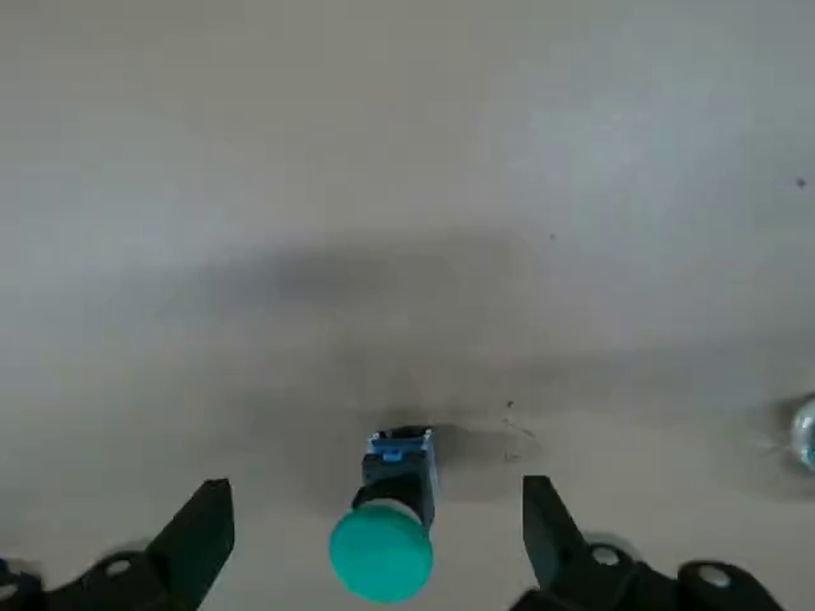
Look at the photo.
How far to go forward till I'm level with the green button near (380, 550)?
0.02 metres.
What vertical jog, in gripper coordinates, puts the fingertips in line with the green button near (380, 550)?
0.04 metres down.
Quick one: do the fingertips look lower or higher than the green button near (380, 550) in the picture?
Higher.
